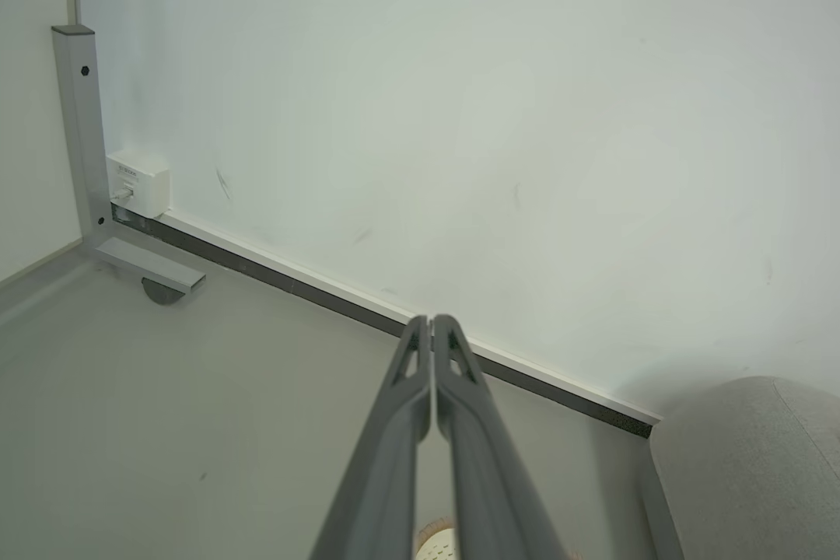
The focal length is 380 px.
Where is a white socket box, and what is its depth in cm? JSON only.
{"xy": [138, 183], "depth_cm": 63.1}
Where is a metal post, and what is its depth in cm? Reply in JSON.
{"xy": [80, 132], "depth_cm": 47.2}
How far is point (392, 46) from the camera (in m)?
0.504
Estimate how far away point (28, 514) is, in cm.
37.8
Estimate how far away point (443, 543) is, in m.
0.394
